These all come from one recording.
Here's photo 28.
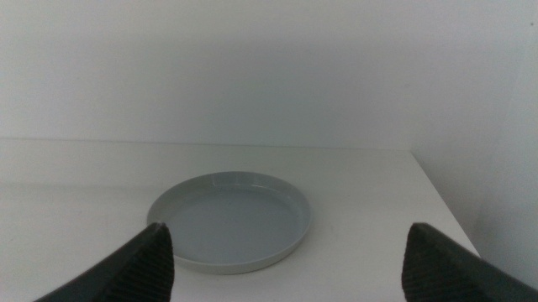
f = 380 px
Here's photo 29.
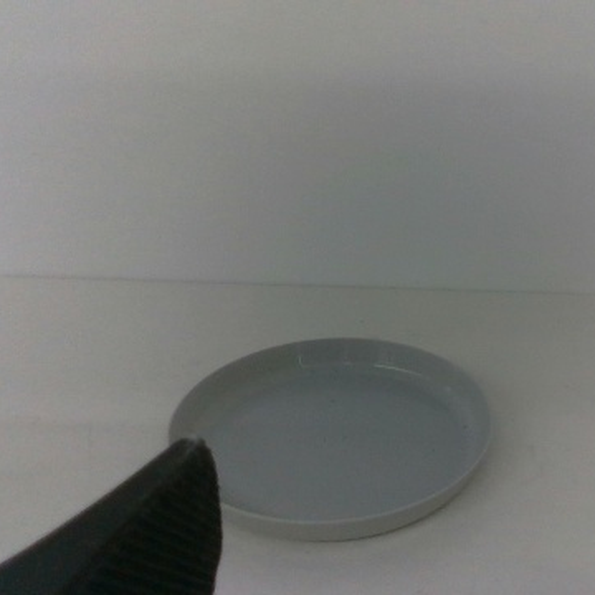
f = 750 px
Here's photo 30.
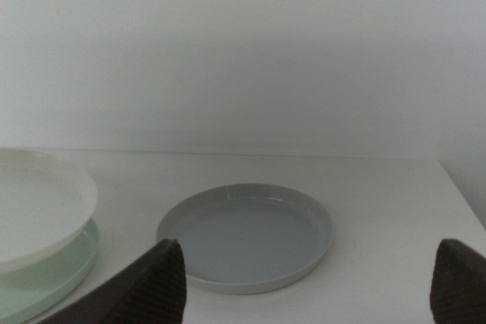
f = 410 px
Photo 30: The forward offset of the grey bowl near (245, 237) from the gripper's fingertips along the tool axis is 11.5 inches.
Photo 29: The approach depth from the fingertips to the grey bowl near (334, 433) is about 11.6 inches.
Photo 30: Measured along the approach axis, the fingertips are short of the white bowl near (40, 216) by 11.9 inches.
